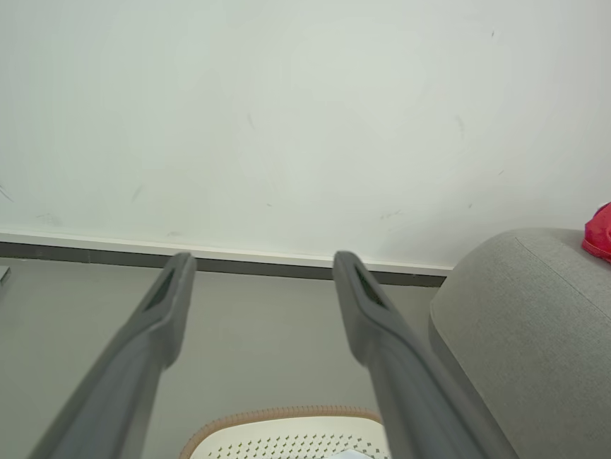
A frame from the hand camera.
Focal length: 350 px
(1) Seen from the camera, which is farther off, the point at (592, 204) or the point at (184, 46)?
Solution: I think the point at (592, 204).
(2) Seen from the camera, which is farther off, the point at (356, 399) or the point at (362, 283)?
Solution: I think the point at (356, 399).
(3) Seen from the camera, which is farther off, the point at (571, 395) or the point at (28, 178)?
Solution: I think the point at (28, 178).
